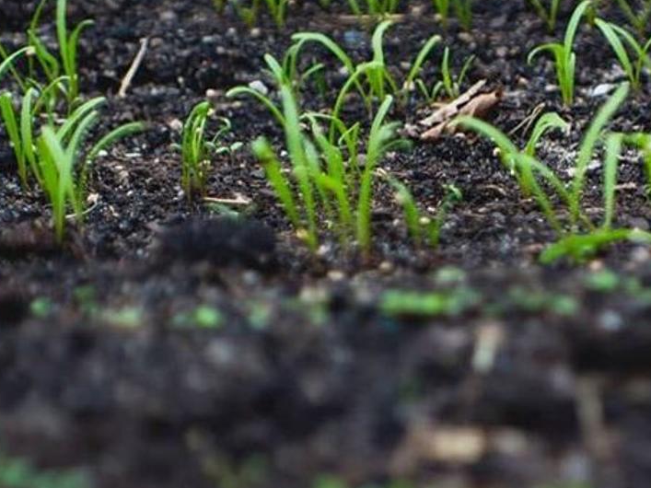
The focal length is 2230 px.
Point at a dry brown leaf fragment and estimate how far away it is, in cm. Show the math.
Location: (454, 112)
Edge pixels: (408, 137), (496, 91)
Size in pixels = √((496 - 408)² + (137 - 91)²) = 99 px
Actual size ≈ 2.9 cm
Depth = focal length · actual size / size in pixels = 2230 · 2.9 / 99 = 65.3 cm
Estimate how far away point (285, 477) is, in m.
0.409
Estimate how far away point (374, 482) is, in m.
0.407
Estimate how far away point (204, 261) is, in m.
0.518
